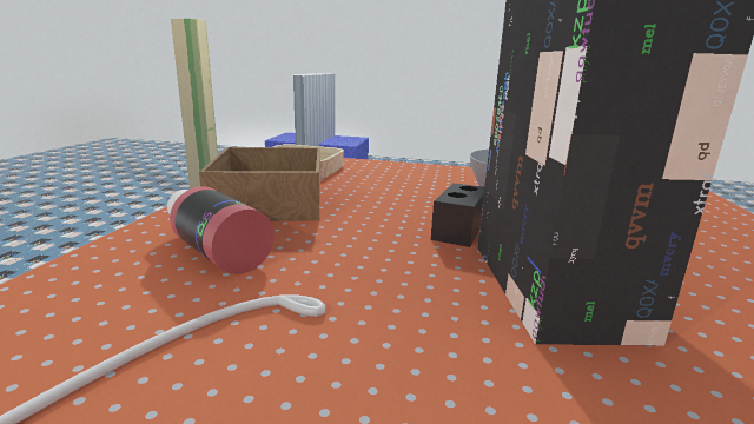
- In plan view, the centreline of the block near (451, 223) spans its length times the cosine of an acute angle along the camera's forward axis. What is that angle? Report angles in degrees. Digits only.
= 23
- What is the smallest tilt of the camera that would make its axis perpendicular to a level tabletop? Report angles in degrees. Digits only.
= 71
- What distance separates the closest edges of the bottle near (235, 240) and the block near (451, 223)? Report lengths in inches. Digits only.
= 5.7
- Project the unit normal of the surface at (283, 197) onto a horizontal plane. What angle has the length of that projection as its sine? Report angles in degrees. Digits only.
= 90
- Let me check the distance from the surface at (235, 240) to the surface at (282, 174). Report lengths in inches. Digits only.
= 4.8
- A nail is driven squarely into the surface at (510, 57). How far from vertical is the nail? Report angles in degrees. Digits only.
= 90
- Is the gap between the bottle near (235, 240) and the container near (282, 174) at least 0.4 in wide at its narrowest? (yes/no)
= yes
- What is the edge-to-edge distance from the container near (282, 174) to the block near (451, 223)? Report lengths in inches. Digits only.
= 4.6
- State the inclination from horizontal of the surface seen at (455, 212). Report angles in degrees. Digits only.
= 90
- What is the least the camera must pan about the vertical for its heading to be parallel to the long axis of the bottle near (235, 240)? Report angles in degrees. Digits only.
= 45
